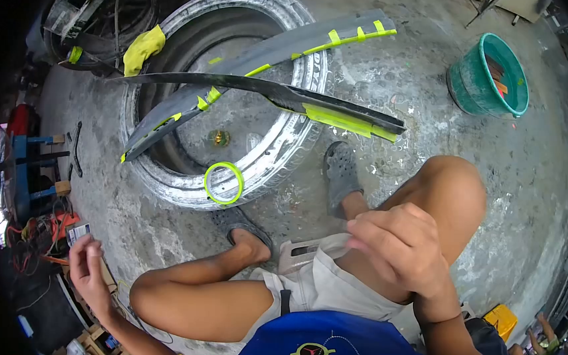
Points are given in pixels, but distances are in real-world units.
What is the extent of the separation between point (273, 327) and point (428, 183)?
36.0cm

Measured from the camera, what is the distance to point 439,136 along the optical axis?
553 millimetres

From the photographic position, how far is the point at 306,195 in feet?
2.173

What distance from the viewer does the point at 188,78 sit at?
359 mm

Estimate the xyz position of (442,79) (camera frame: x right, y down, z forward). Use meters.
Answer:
(0.576, -0.378, 0.520)

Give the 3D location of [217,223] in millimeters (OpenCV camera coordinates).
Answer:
(-237, 159, 686)

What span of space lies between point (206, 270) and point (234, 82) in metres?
0.436

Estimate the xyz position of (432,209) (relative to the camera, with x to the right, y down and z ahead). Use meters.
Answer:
(0.175, 0.037, 0.193)

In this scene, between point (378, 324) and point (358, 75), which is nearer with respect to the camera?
point (378, 324)

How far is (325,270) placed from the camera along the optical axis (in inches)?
14.69

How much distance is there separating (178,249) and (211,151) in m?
0.468

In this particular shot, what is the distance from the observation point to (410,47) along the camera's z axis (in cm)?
53.0

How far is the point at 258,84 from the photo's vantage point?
0.337 metres

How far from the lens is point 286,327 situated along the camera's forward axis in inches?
12.06

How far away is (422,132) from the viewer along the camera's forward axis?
565mm

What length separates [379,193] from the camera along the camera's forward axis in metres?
0.625

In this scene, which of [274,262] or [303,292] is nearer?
[303,292]

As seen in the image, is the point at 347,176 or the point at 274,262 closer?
the point at 347,176

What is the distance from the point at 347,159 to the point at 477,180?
391mm

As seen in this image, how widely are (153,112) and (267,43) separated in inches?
12.98

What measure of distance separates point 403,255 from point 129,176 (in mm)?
1070
